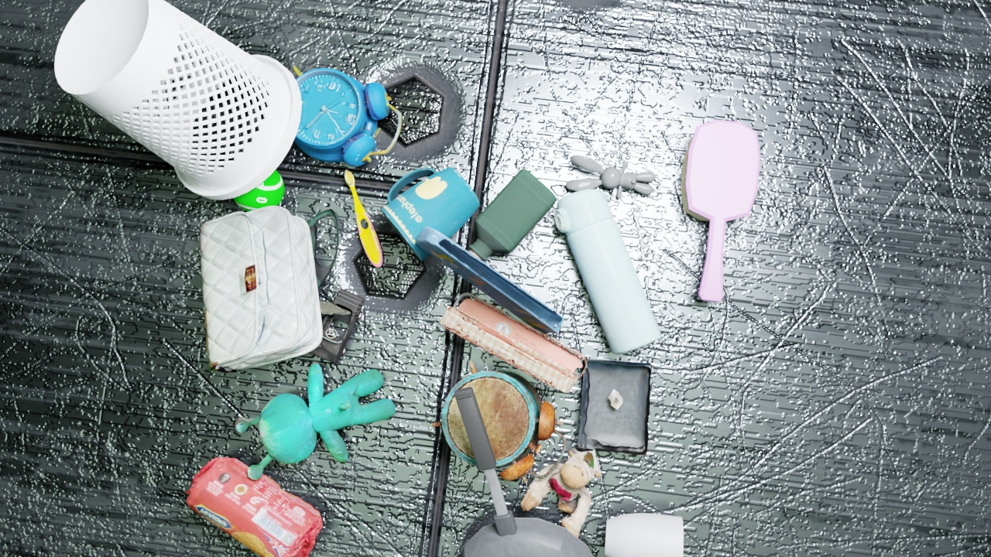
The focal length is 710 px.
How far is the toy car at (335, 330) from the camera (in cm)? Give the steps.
Endpoints: (352, 293), (322, 358)
Physical size: about 9.2 cm
Apparent size = sqrt((352 - 322)^2 + (358 - 293)^2) = 72 px
Distance = focal length * physical size / apparent size = 710 * 9.2 / 72 = 90.7 cm
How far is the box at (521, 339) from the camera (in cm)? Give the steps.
Endpoints: (449, 307), (579, 378)
Physical size: about 18.4 cm
Apparent size = sqrt((579 - 449)^2 + (378 - 307)^2) = 148 px
Distance = focal length * physical size / apparent size = 710 * 18.4 / 148 = 88.3 cm
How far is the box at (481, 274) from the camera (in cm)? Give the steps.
Endpoints: (420, 233), (559, 331)
Physical size: about 20.6 cm
Apparent size = sqrt((559 - 420)^2 + (331 - 233)^2) = 170 px
Distance = focal length * physical size / apparent size = 710 * 20.6 / 170 = 86.0 cm
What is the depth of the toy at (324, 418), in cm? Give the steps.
Endpoints: (247, 474), (382, 374)
Physical size: about 20.9 cm
Apparent size = sqrt((382 - 247)^2 + (474 - 374)^2) = 168 px
Distance = focal length * physical size / apparent size = 710 * 20.9 / 168 = 88.3 cm
